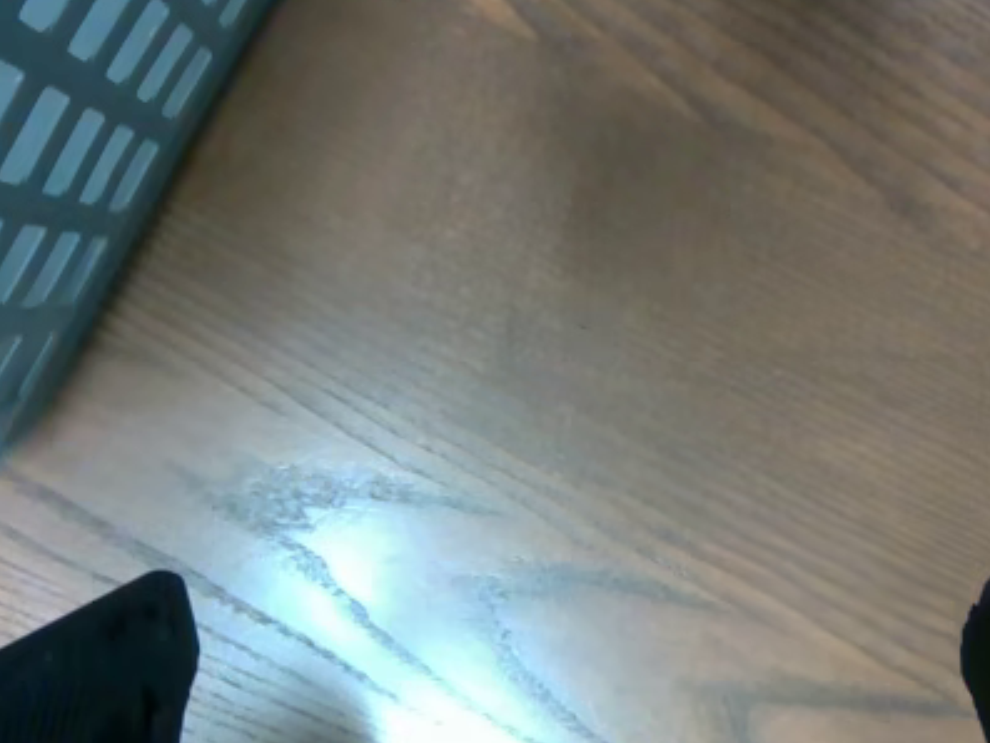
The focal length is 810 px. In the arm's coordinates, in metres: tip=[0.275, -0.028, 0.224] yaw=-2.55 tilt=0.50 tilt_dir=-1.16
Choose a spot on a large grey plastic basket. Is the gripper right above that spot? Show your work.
Large grey plastic basket: at (13, 18)
Spot straight below the gripper: (514, 435)
Error right in the image: about -0.115 m
Error up in the image: about 0.105 m
Image right, in the arm's axes = (cos(yaw), sin(yaw)) = (cos(-2.55), sin(-2.55)) = (-0.830, -0.558)
Image up, in the arm's axes = (-sin(yaw), cos(yaw)) = (0.558, -0.830)
Move = error right * image right + error up * image up = -0.115 * (-0.830, -0.558) + 0.105 * (0.558, -0.830) = (0.154, -0.023) m
Target = tip + move = (0.275, -0.028) + (0.154, -0.023) = (0.429, -0.051) m
Length of the move = sqrt(0.154^2 + (-0.023)^2) = 0.156 m
Lined up (within 0.02 m)? 0.156 >= 0.02, so no
